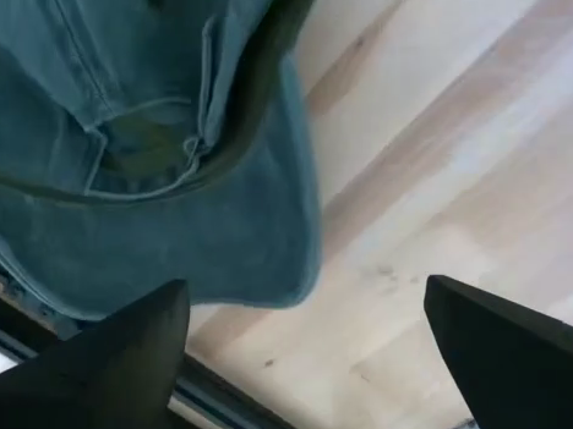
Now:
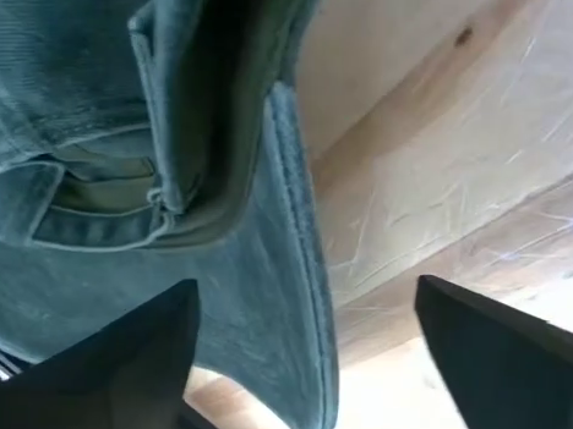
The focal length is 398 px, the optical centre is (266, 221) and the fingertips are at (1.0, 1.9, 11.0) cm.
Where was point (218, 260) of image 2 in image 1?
[233, 185]
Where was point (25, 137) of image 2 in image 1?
[117, 101]
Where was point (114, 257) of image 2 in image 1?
[141, 208]
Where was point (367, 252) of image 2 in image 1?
[324, 175]
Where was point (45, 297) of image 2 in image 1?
[80, 251]
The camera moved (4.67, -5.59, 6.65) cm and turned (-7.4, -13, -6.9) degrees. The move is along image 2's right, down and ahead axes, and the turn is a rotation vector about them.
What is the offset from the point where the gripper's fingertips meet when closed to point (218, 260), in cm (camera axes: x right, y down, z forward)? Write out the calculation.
Same point in image 1: (233, 185)
Lens distortion: small
Without the rotation = (233, 185) rotated by (7.4, 13, 6.9) degrees = (332, 133)
Disparity in y = 133 - 260 = -127 px
Pixels from centre = 133 - 221 = -88 px
Depth = (focal length * move down - pixels from centre * move ahead) / disparity = (398 * (-5.59) - (-88) * 6.65) / (-127) = (-2224.82 - (-585.2)) / (-127) = -1639.62 / (-127) = 12.9 cm
Right of the camera = (x - centre x) * depth / focal length = (218 - 266) * 12.9 / 398 = -1.6 cm
Down from the camera = (y - centre y) * depth / focal length = (260 - 221) * 12.9 / 398 = 1.3 cm
From the fingertips = (right, down, depth) - fingertips = (-1.6, 1.3, 12.9) - (1.0, 1.9, 11.0) = (-2.6, -0.6, 1.9) cm
Between the fingers? no
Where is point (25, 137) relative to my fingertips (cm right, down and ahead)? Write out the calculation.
Same point in image 1: (117, 101)
Lens distortion: small
Without the rotation = (117, 101) rotated by (7.4, 13, 6.9) degrees = (227, 39)
Disparity in x = 227 - 25 = 202 px
Pixels from centre = 227 - 266 = -39 px
Depth = (focal length * move right - pixels from centre * move ahead) / disparity = (398 * 4.67 - (-39) * 6.65) / 202 = (1858.66 - (-259.35)) / 202 = 2118.01 / 202 = 10.5 cm
Right of the camera = (x - centre x) * depth / focal length = (25 - 266) * 10.5 / 398 = -6.4 cm
Down from the camera = (y - centre y) * depth / focal length = (137 - 221) * 10.5 / 398 = -2.2 cm
From the fingertips = (right, down, depth) - fingertips = (-6.4, -2.2, 10.5) - (1.0, 1.9, 11.0) = (-7.4, -4.1, -0.5) cm
Between the fingers? no
